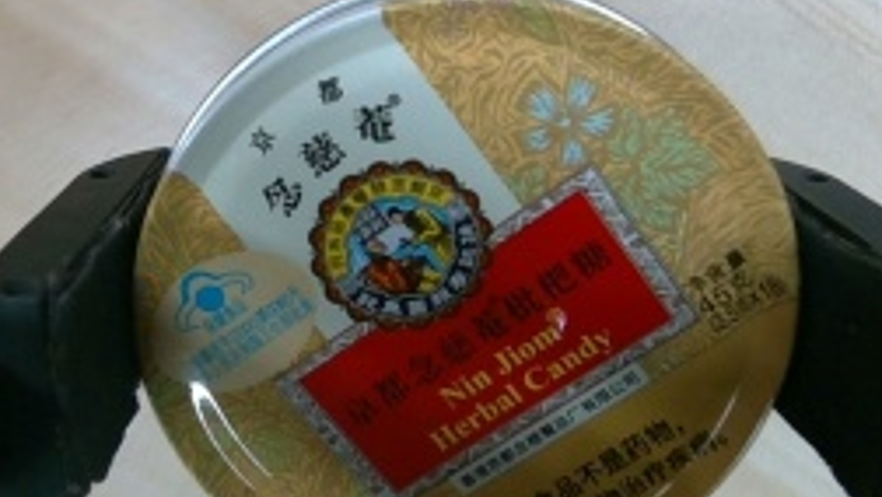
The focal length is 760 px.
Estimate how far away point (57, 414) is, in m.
0.067
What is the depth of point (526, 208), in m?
0.072
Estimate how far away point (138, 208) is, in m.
0.082
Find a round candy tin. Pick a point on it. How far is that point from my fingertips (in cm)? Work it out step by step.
Where the fingertips would meet: pixel (436, 190), depth ≈ 11.2 cm
Round candy tin: pixel (467, 260), depth ≈ 7.3 cm
Forward = object depth − fingertip depth = 7.3 − 11.2 = -3.9 cm
Right of the fingertips ≈ 0.0 cm
Down from the fingertips ≈ 0.4 cm
Total distance = √(forward² + right² + down²) = √((-3.9)² + 0.0² + 0.4²) = 3.9 cm
